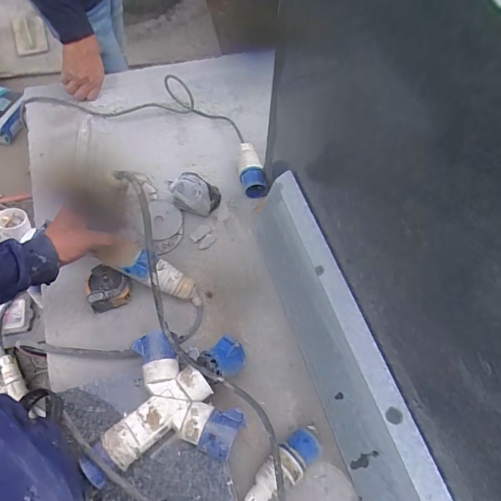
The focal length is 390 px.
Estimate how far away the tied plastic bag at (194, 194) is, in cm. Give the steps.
Edges: (171, 194), (220, 194)
True size ~ 9.2 cm
Size in pixels = 220 - 171 = 49 px
Depth = focal length * true size / size in pixels = 390 * 9.2 / 49 = 73.2 cm
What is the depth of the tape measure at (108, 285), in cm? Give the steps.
Edges: (100, 264), (100, 313)
True size ~ 8.1 cm
Size in pixels = 313 - 264 = 49 px
Depth = focal length * true size / size in pixels = 390 * 8.1 / 49 = 64.5 cm
